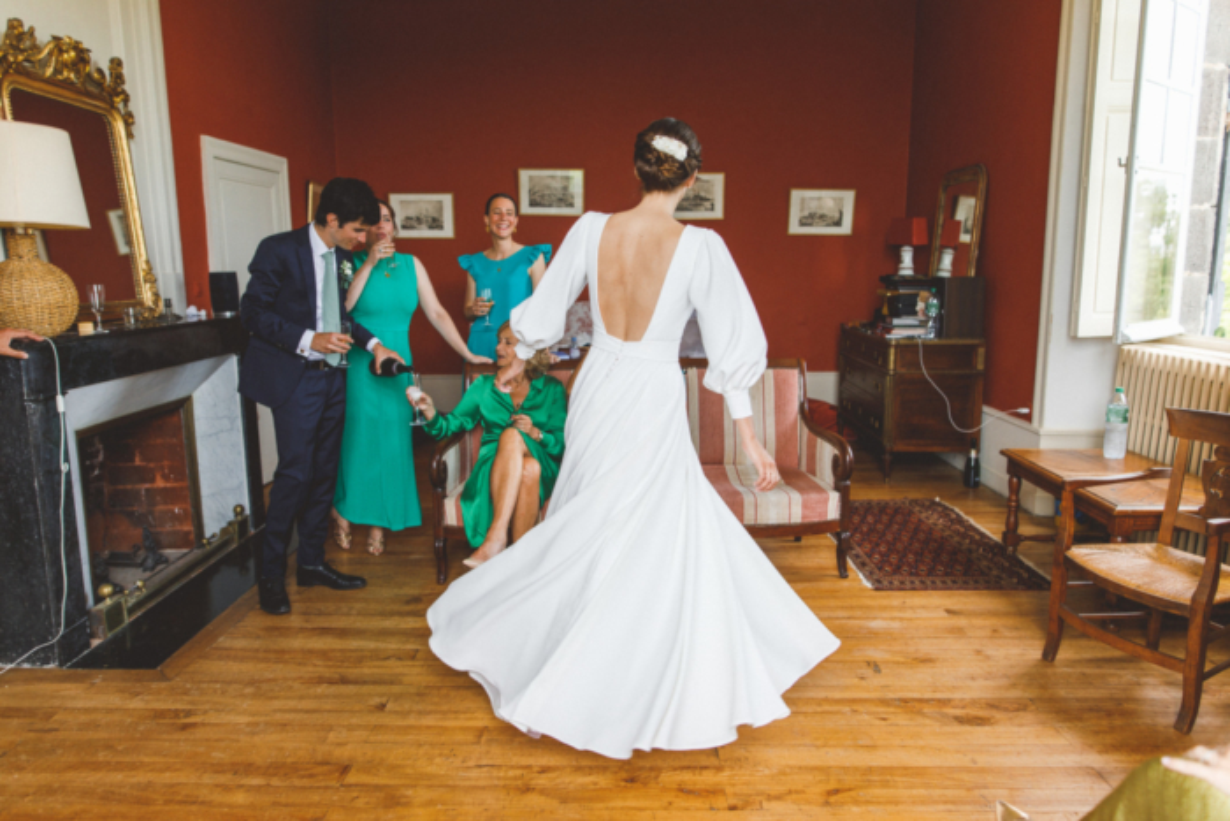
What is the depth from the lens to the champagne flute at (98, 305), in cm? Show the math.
Edge pixels: (97, 283), (97, 332)
True size across the view: about 21.2 cm
Size in pixels = 332 - 283 = 49 px
Focal length: about 760 px
Distance from the camera = focal length * true size / size in pixels = 760 * 21.2 / 49 = 328.8 cm
